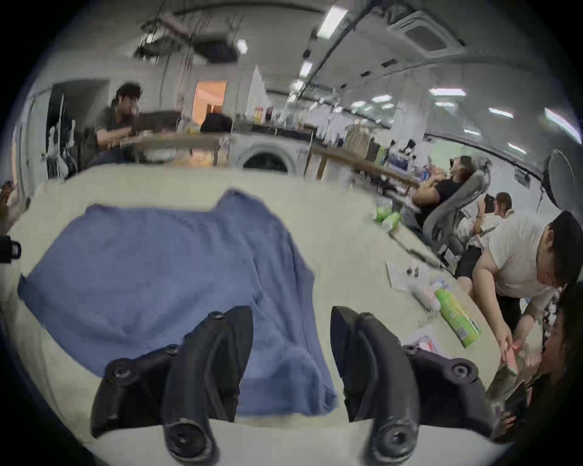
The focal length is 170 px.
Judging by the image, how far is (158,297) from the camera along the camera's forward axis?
195 millimetres

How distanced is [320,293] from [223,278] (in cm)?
16.3

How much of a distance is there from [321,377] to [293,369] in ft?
0.113

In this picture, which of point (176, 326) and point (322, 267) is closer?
point (176, 326)

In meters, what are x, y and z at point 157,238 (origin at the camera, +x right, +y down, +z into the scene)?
(-0.281, 0.012, 0.292)

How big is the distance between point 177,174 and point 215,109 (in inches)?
232.78

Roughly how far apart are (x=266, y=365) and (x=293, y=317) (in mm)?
79

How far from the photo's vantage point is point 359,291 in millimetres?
295

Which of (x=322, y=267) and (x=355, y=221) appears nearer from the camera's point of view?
(x=322, y=267)

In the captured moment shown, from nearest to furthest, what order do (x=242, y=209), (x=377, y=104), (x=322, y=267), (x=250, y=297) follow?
(x=250, y=297), (x=322, y=267), (x=242, y=209), (x=377, y=104)

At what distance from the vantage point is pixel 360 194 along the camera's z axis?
36.97 inches

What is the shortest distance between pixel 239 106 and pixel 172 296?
6.282 meters

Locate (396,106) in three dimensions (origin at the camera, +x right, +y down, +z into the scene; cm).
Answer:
(415.6, -501.6, 474.4)

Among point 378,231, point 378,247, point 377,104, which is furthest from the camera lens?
point 377,104

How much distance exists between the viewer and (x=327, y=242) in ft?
1.362

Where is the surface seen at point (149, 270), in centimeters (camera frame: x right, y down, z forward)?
(-24.3, 6.4, 22.7)

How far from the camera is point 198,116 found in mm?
4522

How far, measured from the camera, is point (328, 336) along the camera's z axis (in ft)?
0.692

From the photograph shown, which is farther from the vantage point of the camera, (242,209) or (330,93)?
(330,93)

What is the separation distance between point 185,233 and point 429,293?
546 millimetres

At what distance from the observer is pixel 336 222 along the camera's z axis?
525mm

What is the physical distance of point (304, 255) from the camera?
35.2cm

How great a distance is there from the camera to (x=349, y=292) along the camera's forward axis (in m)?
0.290
